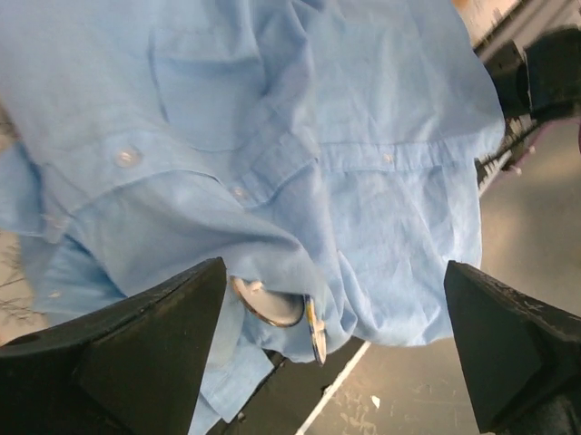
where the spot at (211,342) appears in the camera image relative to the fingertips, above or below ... Below.
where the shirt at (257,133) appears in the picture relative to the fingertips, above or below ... Above.
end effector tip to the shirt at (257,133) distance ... 7 inches.
